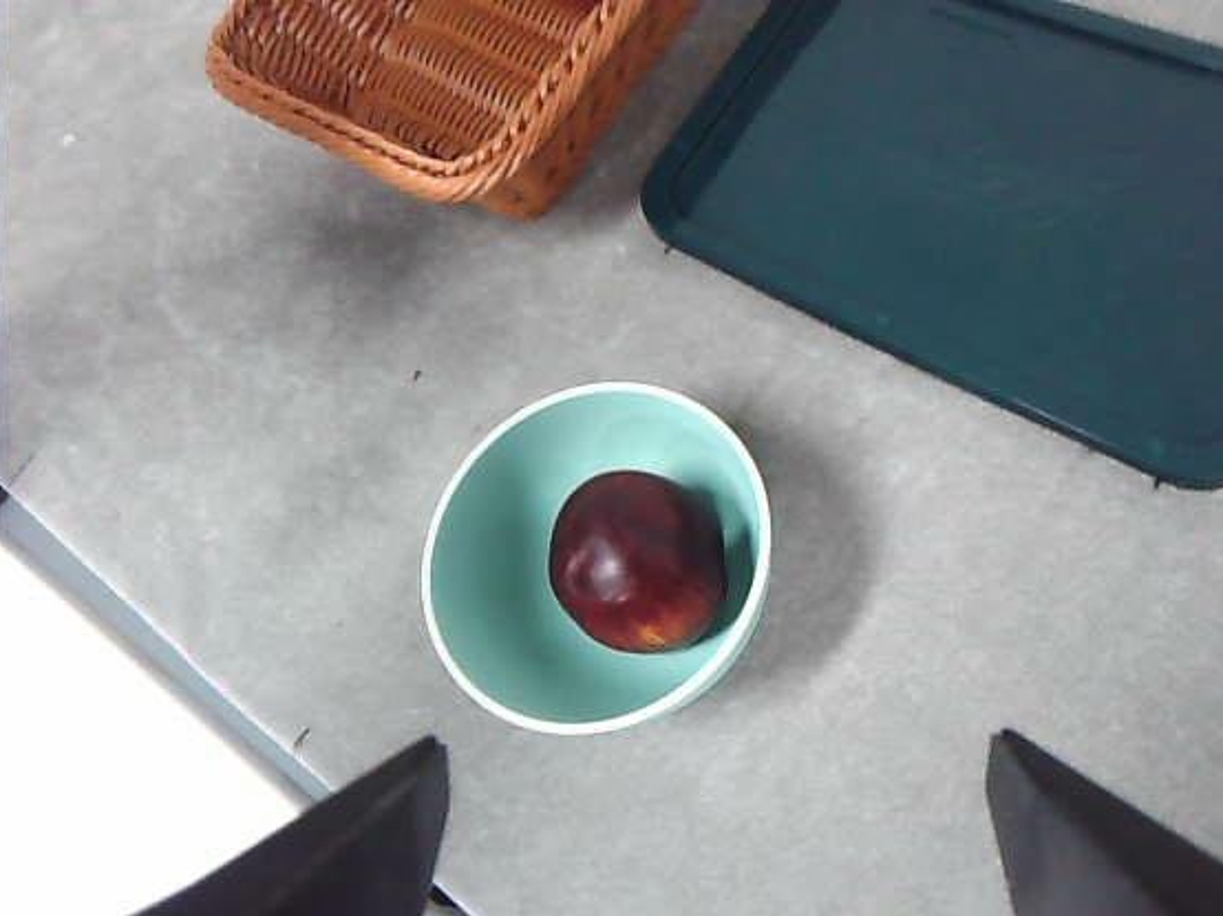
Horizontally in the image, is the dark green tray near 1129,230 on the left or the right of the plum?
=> Right.
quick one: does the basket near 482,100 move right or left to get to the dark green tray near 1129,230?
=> Right.
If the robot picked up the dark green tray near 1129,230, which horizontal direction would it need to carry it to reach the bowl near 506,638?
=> Left.
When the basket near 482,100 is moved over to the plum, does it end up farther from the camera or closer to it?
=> Closer.
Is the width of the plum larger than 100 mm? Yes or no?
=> No.
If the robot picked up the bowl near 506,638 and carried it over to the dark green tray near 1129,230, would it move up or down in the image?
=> Up.
